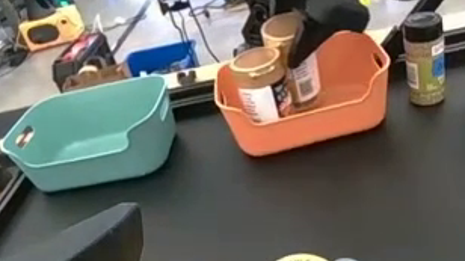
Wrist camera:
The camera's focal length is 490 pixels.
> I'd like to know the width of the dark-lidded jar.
About 0.04 meters
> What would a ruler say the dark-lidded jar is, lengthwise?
About 0.12 meters
